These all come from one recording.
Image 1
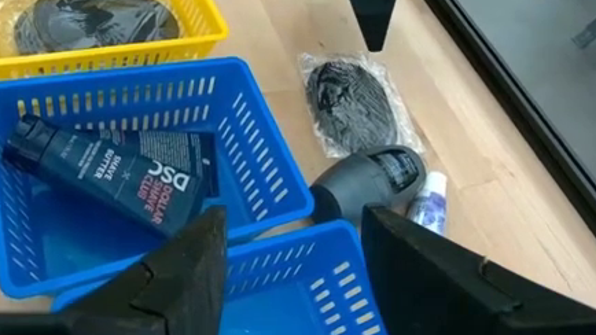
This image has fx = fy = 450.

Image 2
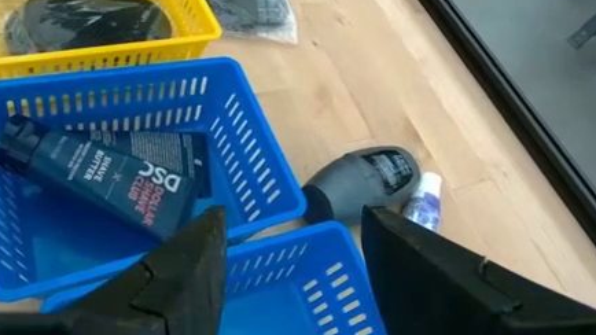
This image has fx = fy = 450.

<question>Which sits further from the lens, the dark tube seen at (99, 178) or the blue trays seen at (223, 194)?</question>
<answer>The blue trays</answer>
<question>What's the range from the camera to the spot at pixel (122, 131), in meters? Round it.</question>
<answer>Approx. 0.26 m</answer>
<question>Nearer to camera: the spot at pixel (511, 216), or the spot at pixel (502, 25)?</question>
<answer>The spot at pixel (511, 216)</answer>
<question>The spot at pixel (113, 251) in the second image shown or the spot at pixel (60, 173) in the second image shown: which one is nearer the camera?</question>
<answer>The spot at pixel (60, 173) in the second image shown</answer>
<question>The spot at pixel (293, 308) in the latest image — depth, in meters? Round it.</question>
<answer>Approx. 0.27 m</answer>
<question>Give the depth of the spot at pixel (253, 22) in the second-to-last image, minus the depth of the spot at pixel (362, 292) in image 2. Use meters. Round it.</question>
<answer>0.15 m</answer>
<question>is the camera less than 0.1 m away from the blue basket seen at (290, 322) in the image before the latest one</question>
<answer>No</answer>
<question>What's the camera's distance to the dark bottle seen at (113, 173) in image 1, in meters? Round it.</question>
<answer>Approx. 0.22 m</answer>
